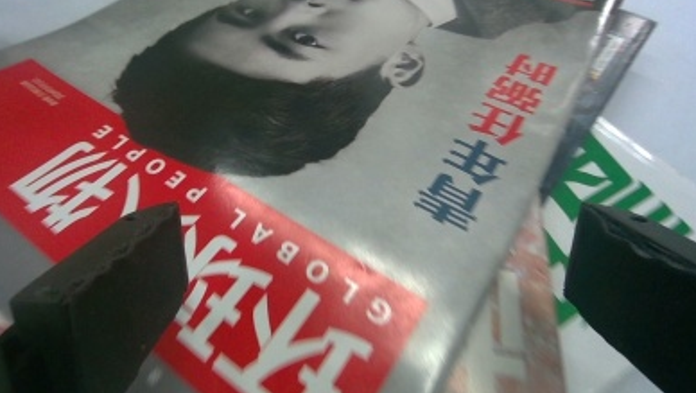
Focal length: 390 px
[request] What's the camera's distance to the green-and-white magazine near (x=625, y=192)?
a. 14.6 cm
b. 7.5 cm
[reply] a
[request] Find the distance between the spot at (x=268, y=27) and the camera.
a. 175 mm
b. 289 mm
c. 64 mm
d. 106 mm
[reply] a
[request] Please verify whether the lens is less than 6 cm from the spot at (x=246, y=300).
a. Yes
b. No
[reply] b
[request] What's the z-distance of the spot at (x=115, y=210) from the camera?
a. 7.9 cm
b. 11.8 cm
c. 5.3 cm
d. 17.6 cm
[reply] b
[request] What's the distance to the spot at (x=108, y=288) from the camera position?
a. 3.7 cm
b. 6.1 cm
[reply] b
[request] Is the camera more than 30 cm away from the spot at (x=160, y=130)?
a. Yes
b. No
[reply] b
